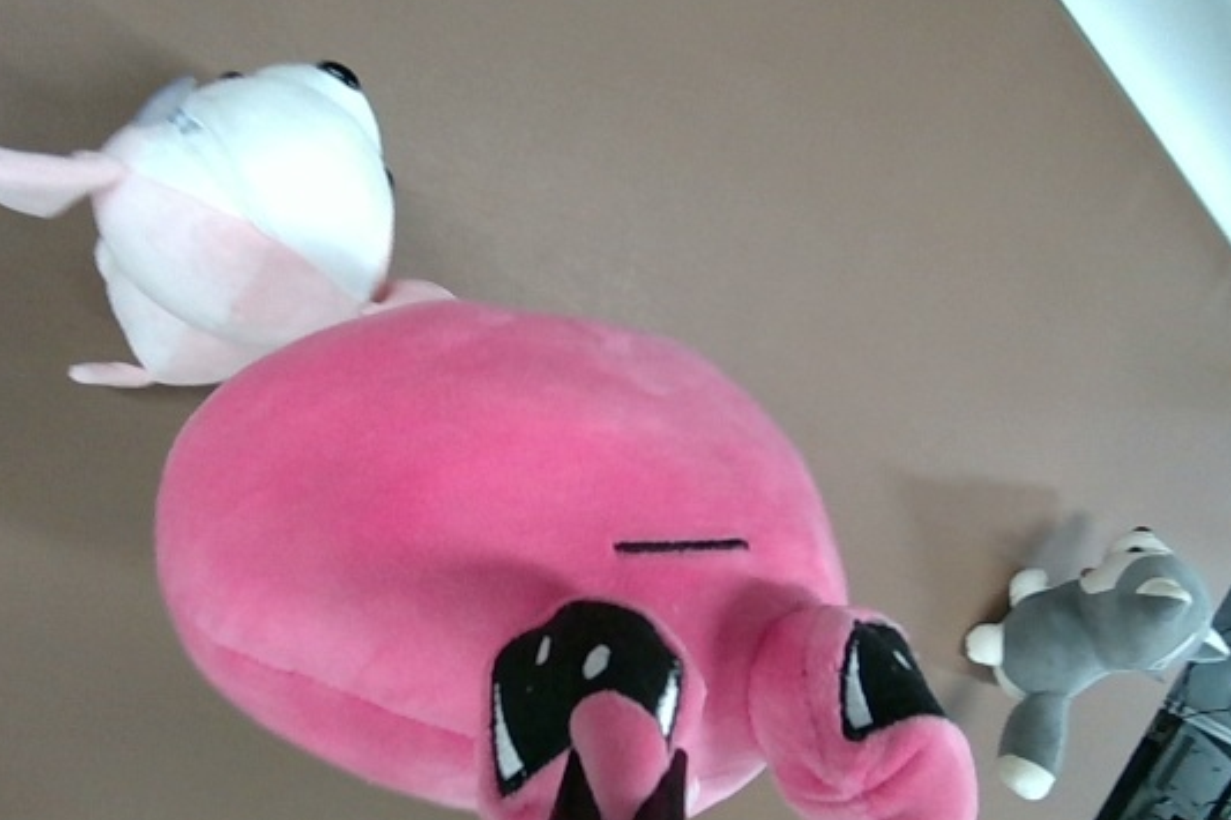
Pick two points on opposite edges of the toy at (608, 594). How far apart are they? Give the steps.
Actual span ≈ 17.1 cm
Opposite edges: (162, 483), (919, 673)
Span in the image = √((919 - 162)² + (673 - 483)²) = 780 px
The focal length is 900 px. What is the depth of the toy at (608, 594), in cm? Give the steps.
Distance from the camera = focal length · actual span / span in the image = 900 · 17.1 / 780 = 19.7 cm
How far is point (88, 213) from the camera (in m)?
0.414
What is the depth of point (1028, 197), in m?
0.712
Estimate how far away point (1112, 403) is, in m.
0.849
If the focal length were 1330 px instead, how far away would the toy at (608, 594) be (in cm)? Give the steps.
Distance from the camera = focal length · actual span / span in the image = 1330 · 17.1 / 780 = 29.2 cm
